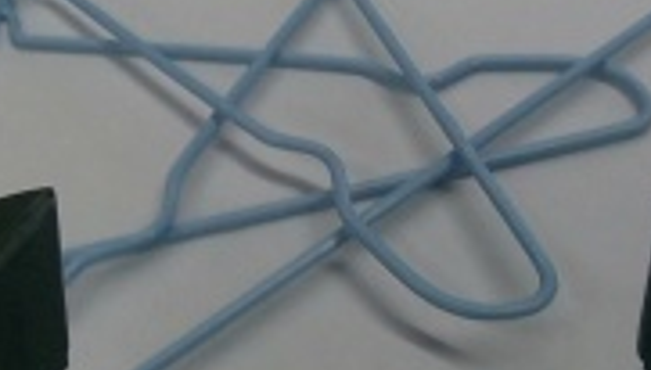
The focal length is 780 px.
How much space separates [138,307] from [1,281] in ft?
0.45

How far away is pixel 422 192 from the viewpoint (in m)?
0.23

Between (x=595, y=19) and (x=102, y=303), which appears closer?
(x=102, y=303)

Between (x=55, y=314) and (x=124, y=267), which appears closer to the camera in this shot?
(x=55, y=314)

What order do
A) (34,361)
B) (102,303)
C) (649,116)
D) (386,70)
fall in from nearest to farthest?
(34,361) < (102,303) < (649,116) < (386,70)

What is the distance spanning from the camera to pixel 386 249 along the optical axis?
21.4 centimetres

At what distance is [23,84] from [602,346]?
20.1 centimetres

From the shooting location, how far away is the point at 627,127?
236 mm

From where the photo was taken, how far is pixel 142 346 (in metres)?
0.20

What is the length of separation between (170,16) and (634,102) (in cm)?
15.9

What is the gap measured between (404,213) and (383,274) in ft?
0.07

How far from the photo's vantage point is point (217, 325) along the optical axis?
0.20 m

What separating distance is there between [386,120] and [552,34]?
0.07 m

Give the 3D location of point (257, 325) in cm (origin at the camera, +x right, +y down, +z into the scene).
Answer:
(-1.8, 3.7, 20.6)

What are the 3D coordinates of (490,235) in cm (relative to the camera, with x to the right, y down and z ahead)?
(4.5, 1.4, 21.9)

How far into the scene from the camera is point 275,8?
28.1 cm

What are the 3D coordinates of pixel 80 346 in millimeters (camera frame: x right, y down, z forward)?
(-66, 43, 205)

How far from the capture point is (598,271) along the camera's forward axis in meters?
0.21

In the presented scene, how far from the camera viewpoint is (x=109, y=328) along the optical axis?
207 mm

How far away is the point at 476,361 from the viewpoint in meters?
0.20

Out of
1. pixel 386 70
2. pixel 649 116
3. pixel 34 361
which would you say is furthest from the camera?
pixel 386 70

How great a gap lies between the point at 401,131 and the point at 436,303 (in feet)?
0.20

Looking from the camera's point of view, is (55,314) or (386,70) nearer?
(55,314)
